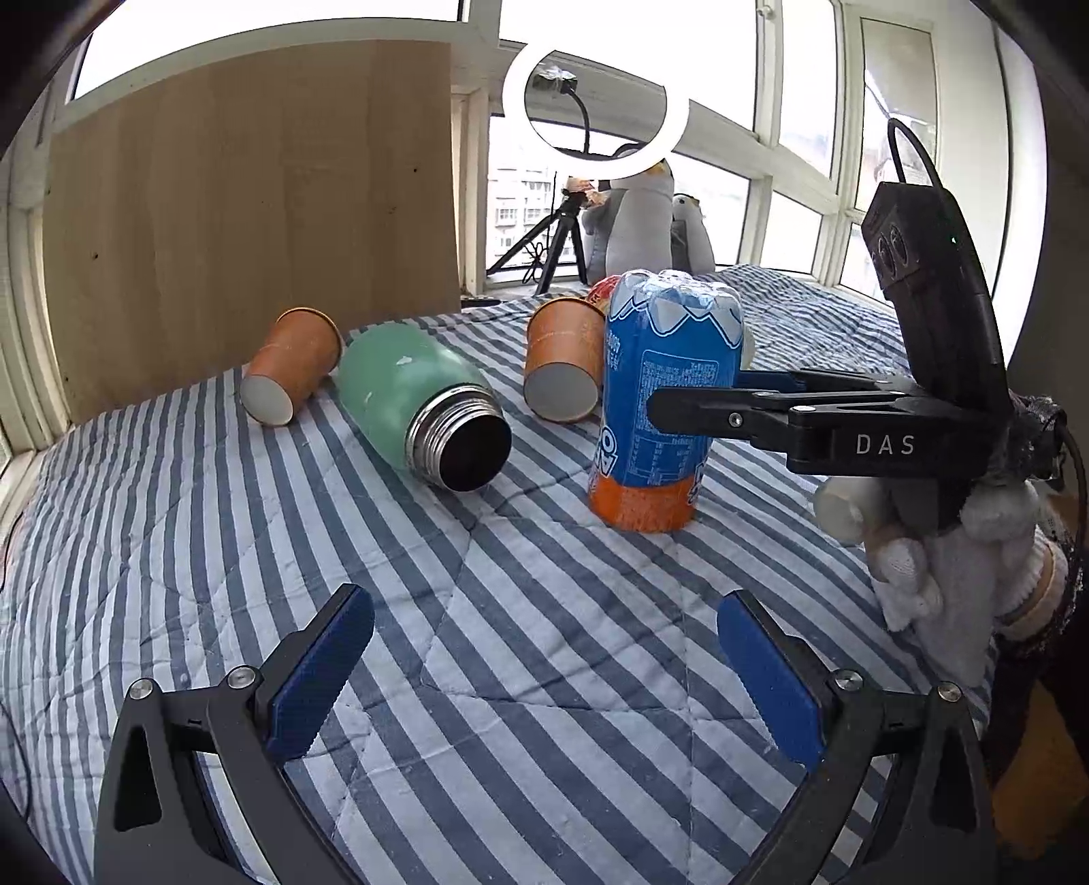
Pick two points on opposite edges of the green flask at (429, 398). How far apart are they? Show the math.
Real size ≈ 7.2 cm
Opposite edges: (387, 461), (459, 356)
Size in pixels = √((459 − 387)² + (461 − 356)²) = 127 px
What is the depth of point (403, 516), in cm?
21.7
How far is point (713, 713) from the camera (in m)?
0.136
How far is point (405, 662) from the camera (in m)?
0.149
